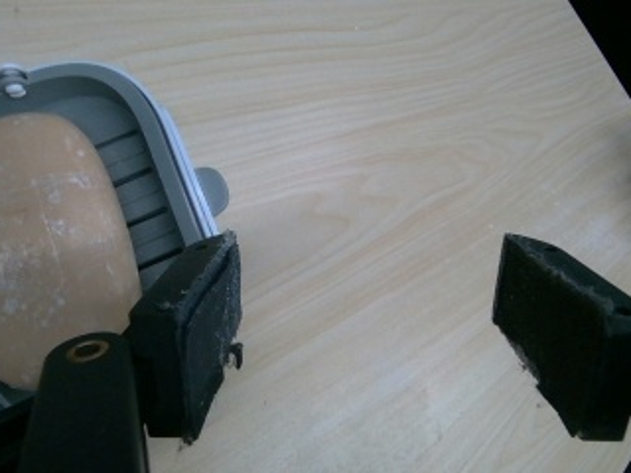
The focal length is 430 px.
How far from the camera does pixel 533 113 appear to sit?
1.272 feet

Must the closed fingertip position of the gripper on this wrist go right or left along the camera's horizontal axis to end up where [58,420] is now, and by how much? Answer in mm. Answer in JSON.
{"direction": "left", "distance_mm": 46}

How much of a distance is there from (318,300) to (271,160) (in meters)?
0.08

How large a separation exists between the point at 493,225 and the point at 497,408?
0.419 ft

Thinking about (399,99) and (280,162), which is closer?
(280,162)

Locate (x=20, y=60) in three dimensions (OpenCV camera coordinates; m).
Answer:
(-0.139, -0.083, 0.206)

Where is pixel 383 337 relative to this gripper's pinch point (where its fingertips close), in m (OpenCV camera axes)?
(0.024, 0.050, 0.126)

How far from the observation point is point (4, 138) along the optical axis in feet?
0.46

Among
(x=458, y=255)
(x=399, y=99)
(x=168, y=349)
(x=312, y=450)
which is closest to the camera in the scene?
(x=168, y=349)

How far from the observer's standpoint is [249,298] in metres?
0.21

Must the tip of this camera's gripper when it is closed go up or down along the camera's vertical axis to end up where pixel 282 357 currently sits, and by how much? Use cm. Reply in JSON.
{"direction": "down", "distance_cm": 5.2}

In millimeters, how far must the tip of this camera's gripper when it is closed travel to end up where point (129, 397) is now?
69

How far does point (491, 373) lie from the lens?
0.26 m

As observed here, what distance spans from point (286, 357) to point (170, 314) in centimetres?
15.4

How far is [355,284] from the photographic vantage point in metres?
0.24

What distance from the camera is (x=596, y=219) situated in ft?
1.23

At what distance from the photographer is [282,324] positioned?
0.713 ft

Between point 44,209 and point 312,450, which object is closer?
point 44,209

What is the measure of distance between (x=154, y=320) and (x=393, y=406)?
0.628 ft

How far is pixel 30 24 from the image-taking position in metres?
0.21

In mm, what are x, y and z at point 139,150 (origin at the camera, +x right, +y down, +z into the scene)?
(-67, -32, 164)

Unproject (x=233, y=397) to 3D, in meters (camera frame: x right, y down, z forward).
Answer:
(-0.037, 0.073, 0.196)

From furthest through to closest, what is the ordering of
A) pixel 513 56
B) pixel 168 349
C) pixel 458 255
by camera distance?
pixel 513 56 → pixel 458 255 → pixel 168 349

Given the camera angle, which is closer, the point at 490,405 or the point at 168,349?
the point at 168,349

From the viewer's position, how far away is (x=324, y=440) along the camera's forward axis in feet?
0.68

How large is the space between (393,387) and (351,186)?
0.12m

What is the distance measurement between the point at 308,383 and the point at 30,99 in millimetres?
168
